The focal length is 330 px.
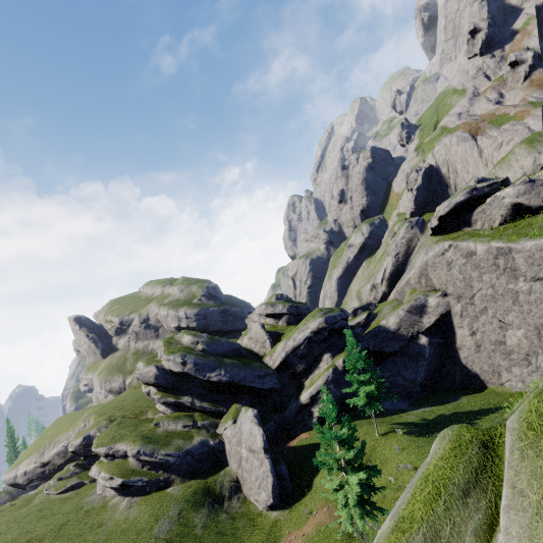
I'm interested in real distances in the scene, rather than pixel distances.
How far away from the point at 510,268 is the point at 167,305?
189 ft

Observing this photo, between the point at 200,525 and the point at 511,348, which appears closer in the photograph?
the point at 200,525

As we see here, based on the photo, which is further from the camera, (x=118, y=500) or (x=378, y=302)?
(x=378, y=302)

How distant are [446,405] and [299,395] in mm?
16336

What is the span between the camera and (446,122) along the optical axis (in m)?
72.3

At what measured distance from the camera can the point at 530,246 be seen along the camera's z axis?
3206 cm

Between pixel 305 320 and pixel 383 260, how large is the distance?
22.9 meters

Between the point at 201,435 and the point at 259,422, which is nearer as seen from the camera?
the point at 259,422

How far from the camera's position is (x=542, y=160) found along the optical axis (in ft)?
157

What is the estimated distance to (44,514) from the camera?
105 ft

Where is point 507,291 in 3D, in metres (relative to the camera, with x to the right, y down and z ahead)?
(24.14, 2.23, 34.40)

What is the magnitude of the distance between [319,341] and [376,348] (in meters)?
8.63

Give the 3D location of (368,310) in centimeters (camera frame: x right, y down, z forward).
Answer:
(1449, 602, 4966)

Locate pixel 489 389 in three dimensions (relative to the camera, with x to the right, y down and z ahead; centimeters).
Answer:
(2491, 1370, 3785)

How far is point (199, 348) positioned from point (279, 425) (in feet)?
45.2

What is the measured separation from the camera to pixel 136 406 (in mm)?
44961

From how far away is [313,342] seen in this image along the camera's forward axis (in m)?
39.6

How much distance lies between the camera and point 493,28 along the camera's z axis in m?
82.6

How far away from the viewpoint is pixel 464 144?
62424mm

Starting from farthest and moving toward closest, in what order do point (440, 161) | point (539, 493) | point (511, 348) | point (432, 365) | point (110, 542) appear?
1. point (440, 161)
2. point (432, 365)
3. point (511, 348)
4. point (110, 542)
5. point (539, 493)

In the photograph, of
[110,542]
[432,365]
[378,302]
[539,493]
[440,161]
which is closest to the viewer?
[539,493]

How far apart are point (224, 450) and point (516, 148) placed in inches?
2295

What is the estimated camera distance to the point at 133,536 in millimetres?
26689
